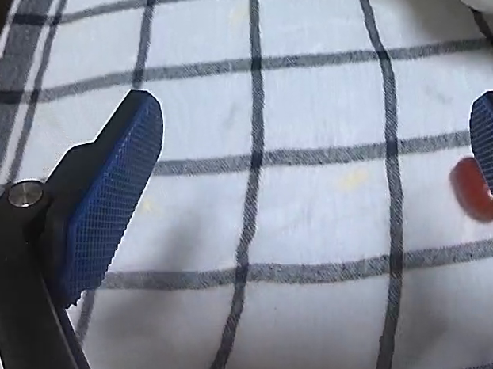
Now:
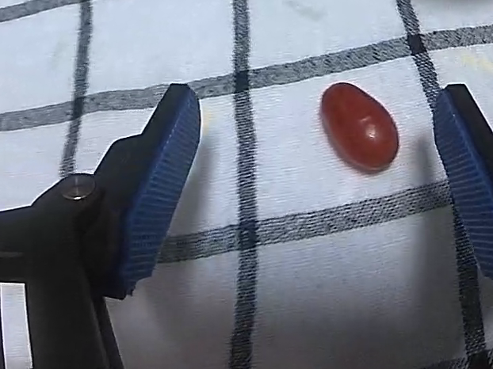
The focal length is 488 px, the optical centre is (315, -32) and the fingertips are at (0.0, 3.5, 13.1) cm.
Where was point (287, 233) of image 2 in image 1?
[424, 262]
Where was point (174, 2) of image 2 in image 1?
[335, 80]
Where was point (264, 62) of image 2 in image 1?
[408, 134]
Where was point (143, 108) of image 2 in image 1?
[316, 165]
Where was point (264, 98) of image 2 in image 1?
[408, 163]
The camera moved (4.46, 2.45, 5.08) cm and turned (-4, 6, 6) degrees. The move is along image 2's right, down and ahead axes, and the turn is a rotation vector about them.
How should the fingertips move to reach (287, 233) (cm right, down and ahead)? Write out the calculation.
In image 1: (424, 262)
Lens distortion: too large to triangulate
Estimated depth ≈ 12.3 cm
Right of the camera ≈ -0.8 cm
Down from the camera ≈ 7.5 cm
From the fingertips = (right, down, depth) - fingertips = (-0.8, 7.5, 12.3) - (0.0, 3.5, 13.1) = (-0.8, 4.0, -0.8) cm
Would the fingertips close on that exact spot? no
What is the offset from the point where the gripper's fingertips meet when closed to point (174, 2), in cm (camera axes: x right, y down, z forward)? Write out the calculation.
In image 1: (335, 80)
Lens distortion: small
Corrected for the turn = (335, 80) rotated by (4, -6, -6) degrees = (294, 45)
Shift in x = 294 - 174 = 120 px
Pixels from centre = 294 - 315 = -21 px
Depth = (focal length · move right - pixels from centre · move ahead) / shift = (488 · 4.46 - (-21) · 5.08) / 120 = (2176.48 - (-106.68)) / 120 = 2283.16 / 120 = 19.0 cm
Right of the camera ≈ -5.7 cm
Down from the camera ≈ 1.4 cm
From the fingertips = (right, down, depth) - fingertips = (-5.7, 1.4, 19.0) - (0.0, 3.5, 13.1) = (-5.7, -2.1, 5.9) cm
Would the fingertips close on that exact spot? no
